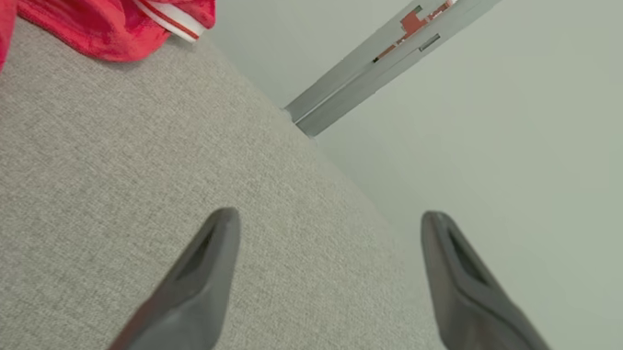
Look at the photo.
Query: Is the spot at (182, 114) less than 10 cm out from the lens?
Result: nope
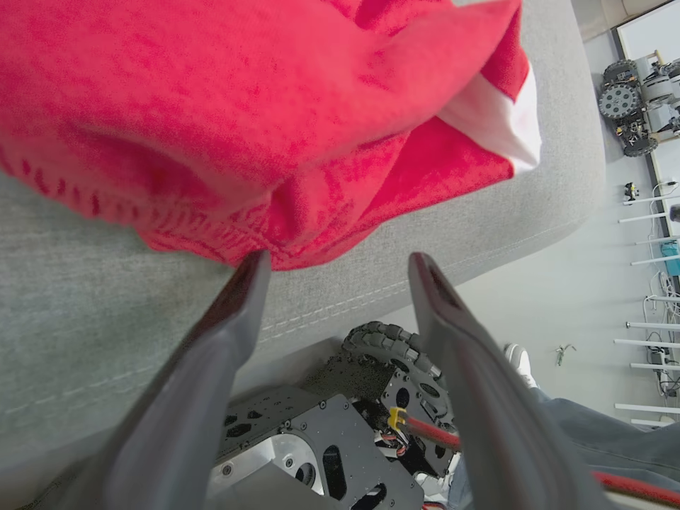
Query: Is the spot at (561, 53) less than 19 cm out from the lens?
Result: nope
